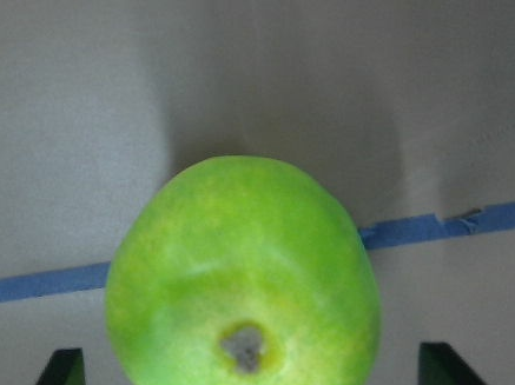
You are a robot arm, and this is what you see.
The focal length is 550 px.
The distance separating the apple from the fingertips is 3.8 cm.
